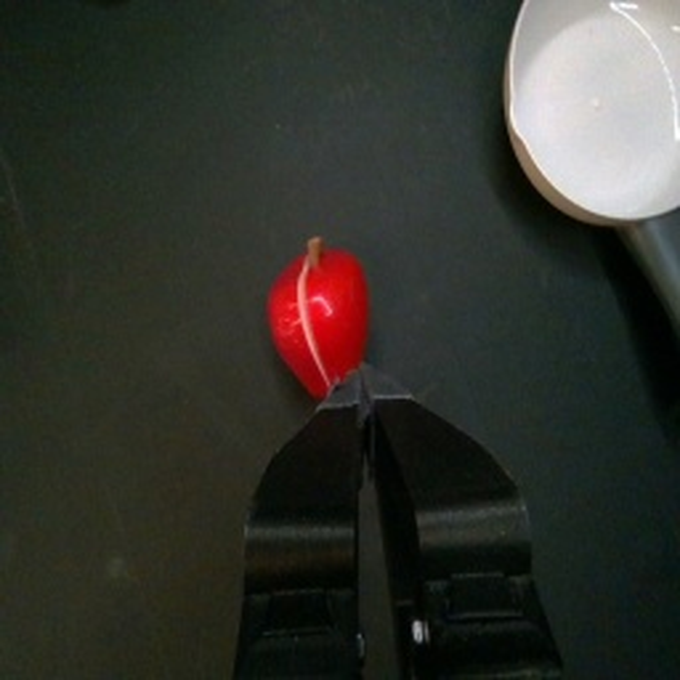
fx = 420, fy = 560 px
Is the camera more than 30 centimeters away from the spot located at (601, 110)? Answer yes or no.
no
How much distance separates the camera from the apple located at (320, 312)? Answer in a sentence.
The estimated depth of the apple located at (320, 312) from the camera is 20.4 centimeters.
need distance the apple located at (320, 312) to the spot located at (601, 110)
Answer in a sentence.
Going straight from the apple located at (320, 312) to the spot located at (601, 110) covers 18.5 centimeters.
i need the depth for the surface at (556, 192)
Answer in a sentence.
Seen from the camera, the surface at (556, 192) lies at a depth of 21.7 centimeters.
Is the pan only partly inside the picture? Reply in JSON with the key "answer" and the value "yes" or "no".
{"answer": "yes"}
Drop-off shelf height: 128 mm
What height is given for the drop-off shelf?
The drop-off shelf height is given as 128 mm.
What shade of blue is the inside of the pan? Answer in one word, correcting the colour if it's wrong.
White
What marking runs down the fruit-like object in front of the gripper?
a pale line from top to bottom
